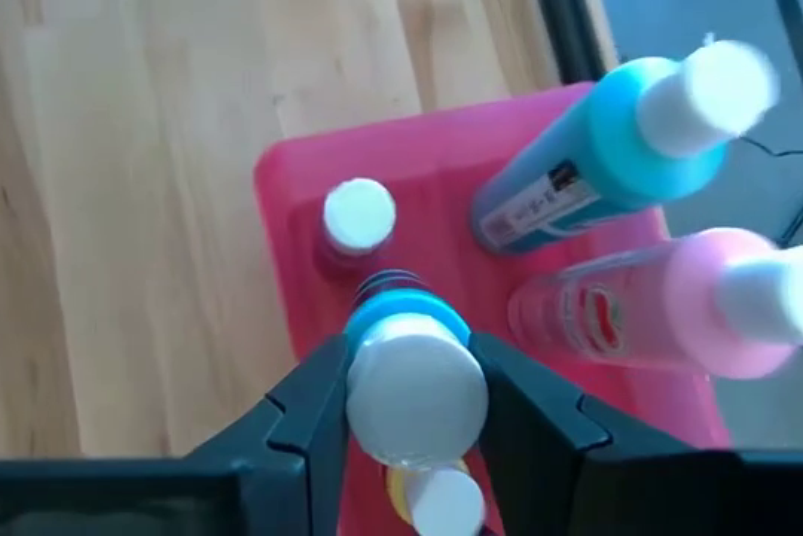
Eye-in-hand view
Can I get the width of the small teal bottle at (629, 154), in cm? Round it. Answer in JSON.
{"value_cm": 4}
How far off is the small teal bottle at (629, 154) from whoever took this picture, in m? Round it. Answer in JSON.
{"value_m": 0.16}
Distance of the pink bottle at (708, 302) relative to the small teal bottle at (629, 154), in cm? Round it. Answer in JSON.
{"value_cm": 5}
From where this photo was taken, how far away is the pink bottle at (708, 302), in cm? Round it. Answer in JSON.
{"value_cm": 15}
